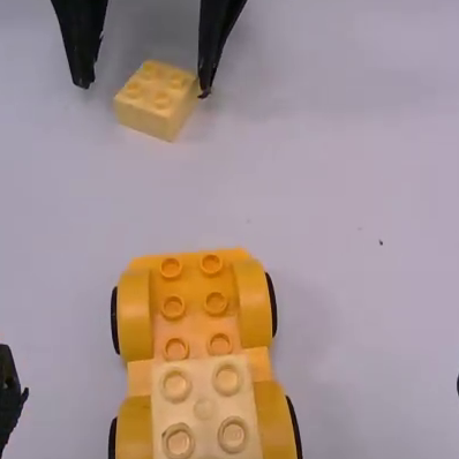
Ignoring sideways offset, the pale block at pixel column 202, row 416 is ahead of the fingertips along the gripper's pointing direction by 2.2cm.
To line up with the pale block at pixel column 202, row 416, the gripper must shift left.
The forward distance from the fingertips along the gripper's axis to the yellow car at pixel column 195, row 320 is 6.2cm.
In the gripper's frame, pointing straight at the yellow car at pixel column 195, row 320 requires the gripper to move down.
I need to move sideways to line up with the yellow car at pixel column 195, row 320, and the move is 1.6cm left.
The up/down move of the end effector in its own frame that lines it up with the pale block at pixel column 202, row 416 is 4.2cm down.
